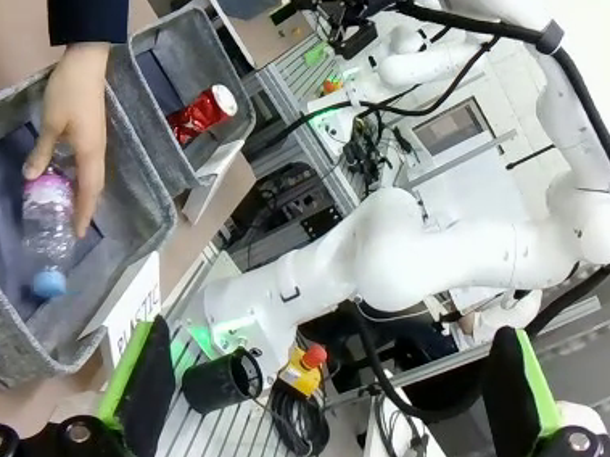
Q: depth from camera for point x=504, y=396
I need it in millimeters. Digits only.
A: 123
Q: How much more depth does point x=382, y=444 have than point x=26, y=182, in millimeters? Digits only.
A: 638
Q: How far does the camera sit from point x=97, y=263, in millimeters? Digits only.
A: 621
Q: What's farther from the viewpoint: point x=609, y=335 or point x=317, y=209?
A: point x=609, y=335
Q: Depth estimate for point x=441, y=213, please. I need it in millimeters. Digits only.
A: 1971
